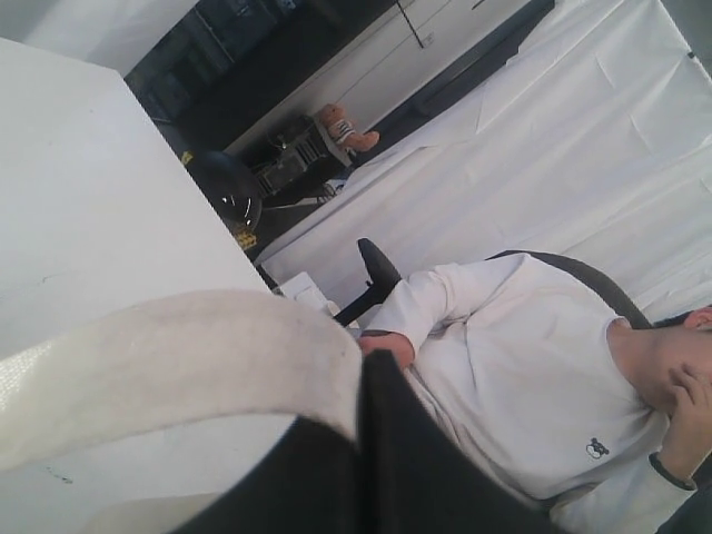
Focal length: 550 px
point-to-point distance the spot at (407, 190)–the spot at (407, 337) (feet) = 3.9
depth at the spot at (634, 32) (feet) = 6.0
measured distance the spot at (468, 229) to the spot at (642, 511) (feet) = 4.1
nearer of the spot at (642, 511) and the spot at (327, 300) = spot at (642, 511)
